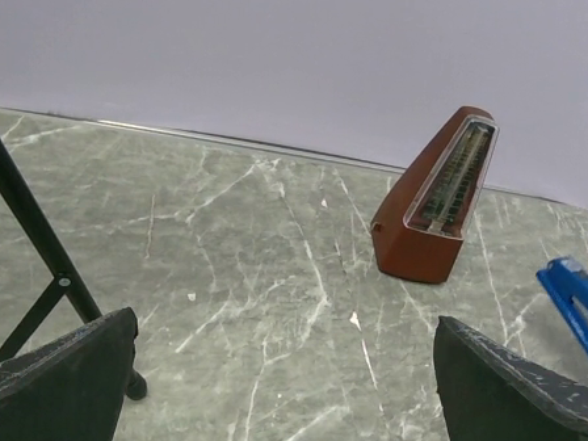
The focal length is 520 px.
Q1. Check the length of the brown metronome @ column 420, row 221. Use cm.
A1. 20 cm

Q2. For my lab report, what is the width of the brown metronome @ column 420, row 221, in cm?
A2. 10 cm

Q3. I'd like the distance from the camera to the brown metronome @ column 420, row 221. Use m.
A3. 0.60 m

